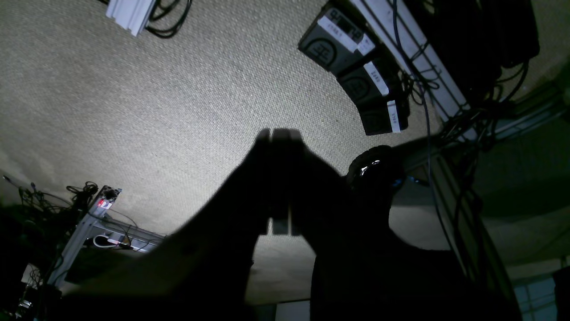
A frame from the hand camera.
the spot at pixel (426, 52) distance from viewpoint ... 0.514 metres
Euclidean the spot at pixel (424, 78)–the spot at pixel (333, 52) ... 0.216 metres
Euclidean the spot at pixel (363, 88)–the spot at pixel (426, 52) ... 0.160 metres
spatial distance the spot at pixel (425, 48) to the spot at pixel (414, 51) ... 0.019 metres
measured depth of the spot at pixel (363, 88) ... 0.635 metres
